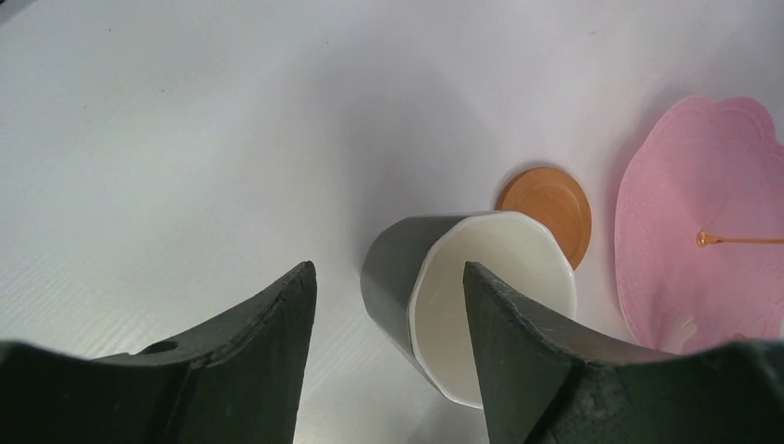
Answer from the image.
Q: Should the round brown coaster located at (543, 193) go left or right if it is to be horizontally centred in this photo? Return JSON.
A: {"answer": "left"}
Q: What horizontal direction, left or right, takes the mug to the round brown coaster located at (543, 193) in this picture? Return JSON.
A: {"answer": "right"}
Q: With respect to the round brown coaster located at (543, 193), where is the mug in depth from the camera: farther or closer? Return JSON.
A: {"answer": "closer"}
